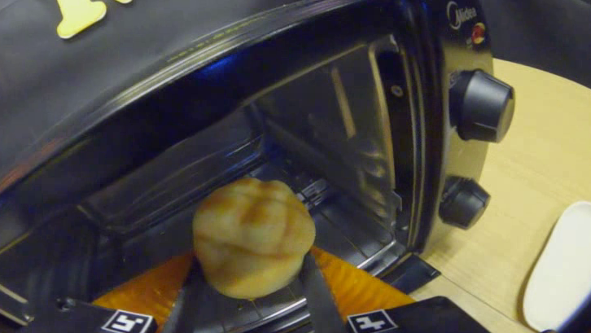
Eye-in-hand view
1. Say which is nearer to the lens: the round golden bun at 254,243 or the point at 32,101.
the round golden bun at 254,243
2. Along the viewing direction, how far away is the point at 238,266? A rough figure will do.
about 12 centimetres
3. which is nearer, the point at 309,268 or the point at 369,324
the point at 369,324
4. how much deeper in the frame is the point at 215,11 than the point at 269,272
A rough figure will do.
about 31 centimetres
